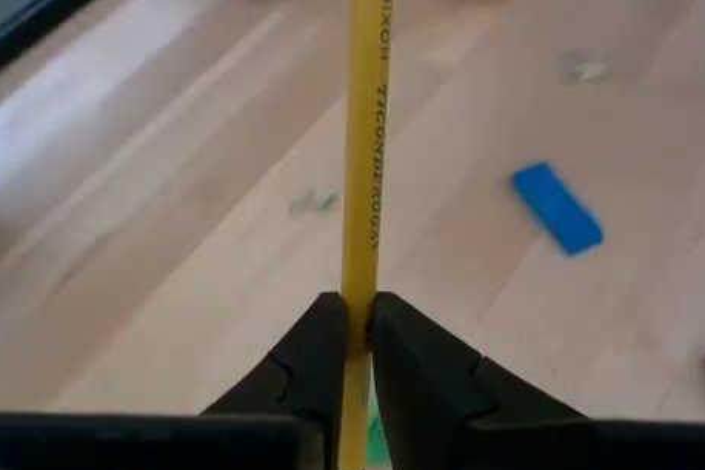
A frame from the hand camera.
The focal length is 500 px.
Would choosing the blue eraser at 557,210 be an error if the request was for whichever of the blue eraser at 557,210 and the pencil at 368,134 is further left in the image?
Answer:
yes
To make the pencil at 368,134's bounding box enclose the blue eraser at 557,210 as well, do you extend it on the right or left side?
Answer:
right
